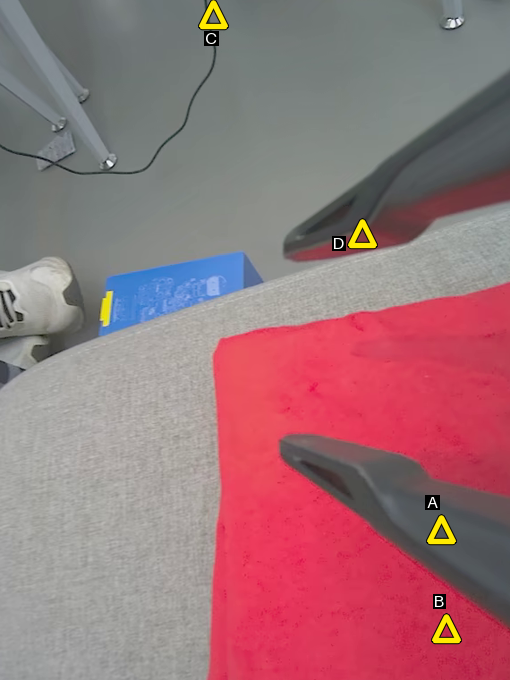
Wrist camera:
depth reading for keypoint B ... 15.9 cm
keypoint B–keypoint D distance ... 15.8 cm
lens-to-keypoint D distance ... 8.6 cm
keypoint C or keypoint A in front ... keypoint A
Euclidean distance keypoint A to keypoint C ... 142.8 cm
